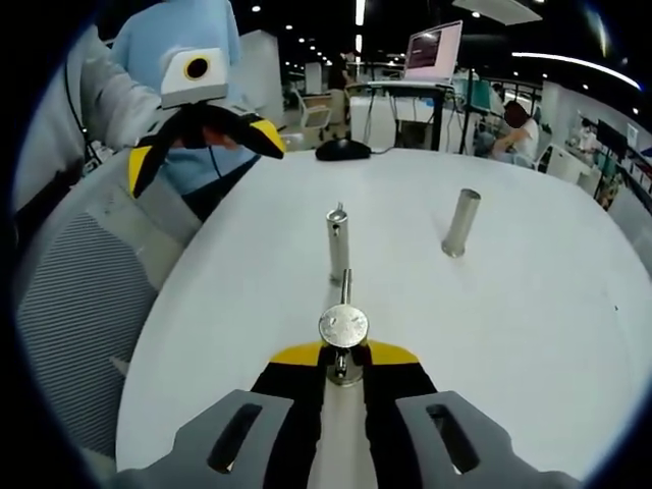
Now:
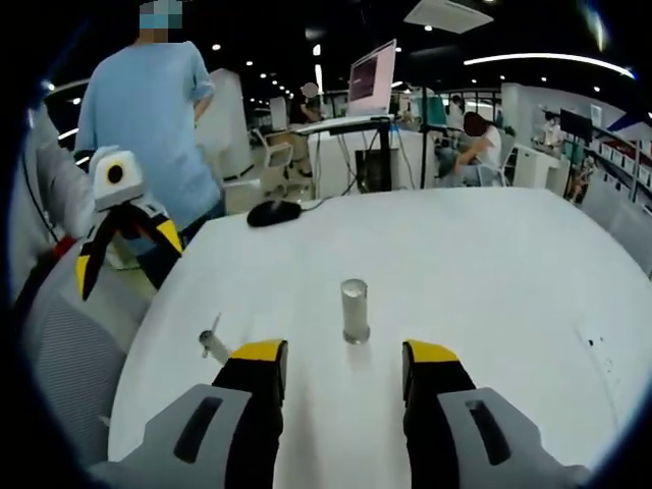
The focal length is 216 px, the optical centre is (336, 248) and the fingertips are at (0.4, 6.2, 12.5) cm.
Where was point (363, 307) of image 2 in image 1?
[469, 217]
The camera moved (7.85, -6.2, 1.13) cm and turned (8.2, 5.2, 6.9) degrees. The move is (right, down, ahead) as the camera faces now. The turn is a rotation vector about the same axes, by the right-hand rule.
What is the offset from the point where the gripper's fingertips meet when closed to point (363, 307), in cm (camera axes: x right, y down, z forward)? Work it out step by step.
In image 1: (469, 217)
Lens distortion: too large to triangulate
Estimated depth ≈ 15.9 cm
Right of the camera ≈ 2.0 cm
Down from the camera ≈ 4.5 cm
Offset = (right, down, depth) - fingertips = (2.0, 4.5, 15.9) - (0.4, 6.2, 12.5) = (1.6, -1.7, 3.4) cm
Between the fingers? no
